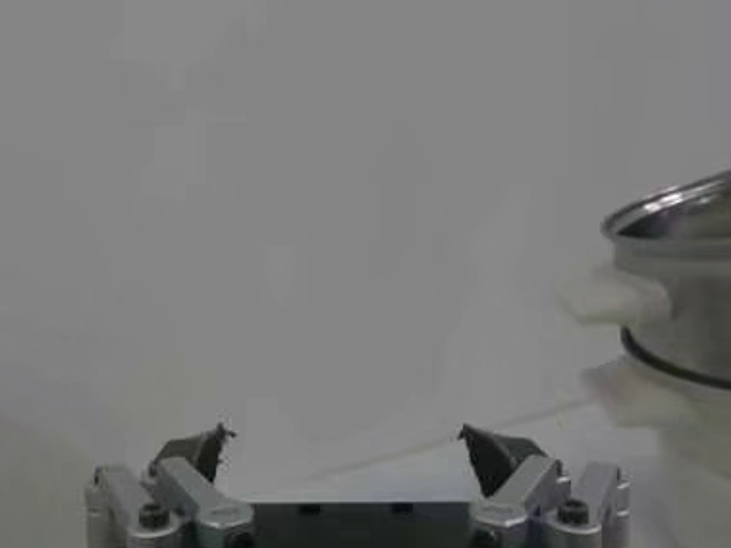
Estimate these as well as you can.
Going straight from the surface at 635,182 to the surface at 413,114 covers 241 millimetres.
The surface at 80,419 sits 670 millimetres from the camera.
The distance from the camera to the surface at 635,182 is 681 millimetres.
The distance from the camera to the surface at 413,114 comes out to 647 millimetres.
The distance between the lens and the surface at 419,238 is 667 millimetres.
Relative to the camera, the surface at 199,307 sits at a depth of 660 millimetres.
